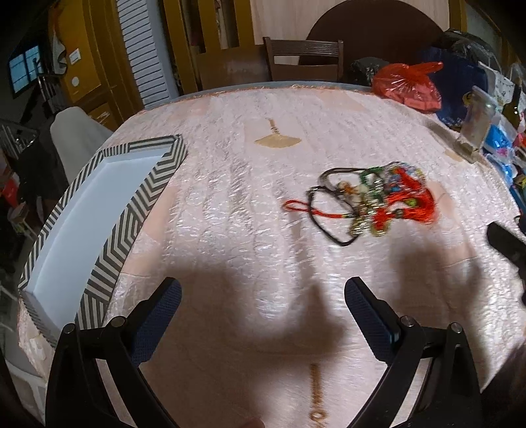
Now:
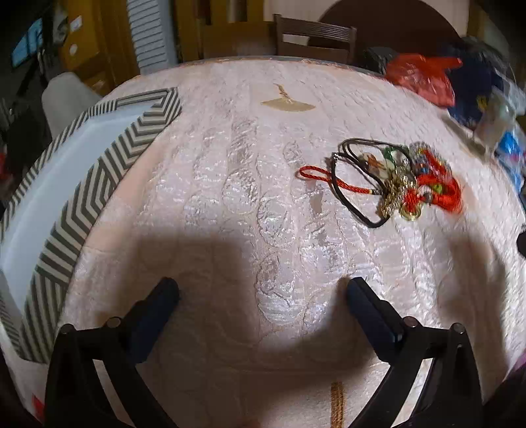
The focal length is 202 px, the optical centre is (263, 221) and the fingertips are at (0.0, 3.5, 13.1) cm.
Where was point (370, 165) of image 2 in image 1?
[345, 192]
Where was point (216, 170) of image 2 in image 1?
[221, 209]
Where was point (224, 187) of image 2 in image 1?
[228, 224]
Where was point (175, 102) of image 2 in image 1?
[181, 148]
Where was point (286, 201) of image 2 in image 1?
[275, 232]
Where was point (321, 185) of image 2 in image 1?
[301, 215]
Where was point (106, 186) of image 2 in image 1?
[134, 226]
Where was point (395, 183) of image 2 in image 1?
[366, 205]
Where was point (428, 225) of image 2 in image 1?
[397, 237]
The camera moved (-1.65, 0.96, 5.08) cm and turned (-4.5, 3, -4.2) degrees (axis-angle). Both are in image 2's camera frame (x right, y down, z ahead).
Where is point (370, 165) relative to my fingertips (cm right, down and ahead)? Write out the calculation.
Same point in image 1: (345, 192)
Lens distortion: too large to triangulate
Depth ≈ 16.6 cm
Right of the camera ≈ 10.1 cm
Down from the camera ≈ -5.2 cm
Offset = (right, down, depth) − fingertips = (10.1, -5.2, 16.6) − (0.0, 3.5, 13.1) = (10.1, -8.7, 3.5) cm
Between the fingers? no
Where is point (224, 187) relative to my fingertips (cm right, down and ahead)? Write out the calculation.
Same point in image 1: (228, 224)
Lens distortion: small
Corrected for the turn = (228, 224) rotated by (4.5, -3, 4.2) degrees = (217, 205)
Shift in y = 205 − 187 = 18 px
Pixels from centre = 205 − 221 = -16 px
Depth = (focal length × move down − pixels from centre × move ahead) ÷ shift = (202 × 0.96 − (-16) × 5.08) ÷ 18 = (193.92 − (-81.28)) ÷ 18 = 275.2 ÷ 18 = 15.3 cm
Right of the camera = (x − centre x) × depth ÷ focal length = (224 − 263) × 15.3 ÷ 202 = -3.0 cm
Down from the camera = (y − centre y) × depth ÷ focal length = (187 − 221) × 15.3 ÷ 202 = -2.6 cm
Offset = (right, down, depth) − fingertips = (-3.0, -2.6, 15.3) − (0.0, 3.5, 13.1) = (-3.0, -6.1, 2.2) cm
Between the fingers? no
